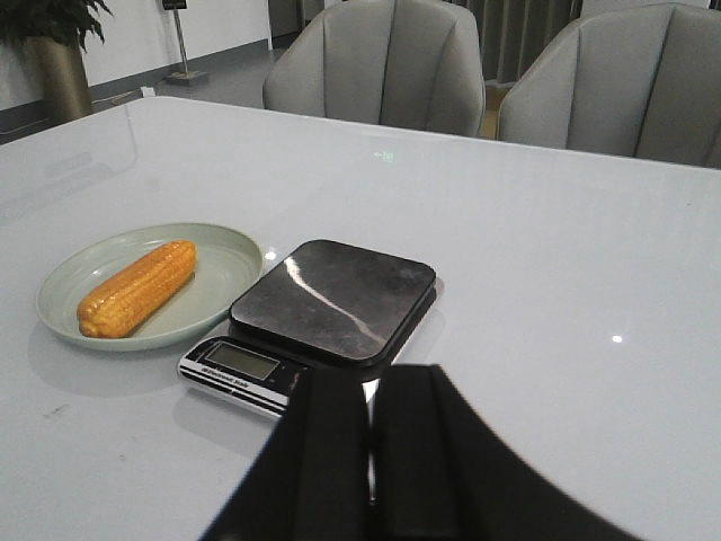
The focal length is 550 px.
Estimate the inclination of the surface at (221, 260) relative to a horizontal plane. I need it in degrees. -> about 10 deg
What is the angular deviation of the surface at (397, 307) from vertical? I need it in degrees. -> about 90 deg
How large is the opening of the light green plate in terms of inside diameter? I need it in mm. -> about 194 mm
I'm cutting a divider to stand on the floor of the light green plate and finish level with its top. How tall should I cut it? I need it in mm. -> about 22 mm
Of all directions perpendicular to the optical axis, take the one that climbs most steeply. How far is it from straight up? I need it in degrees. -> about 32 deg
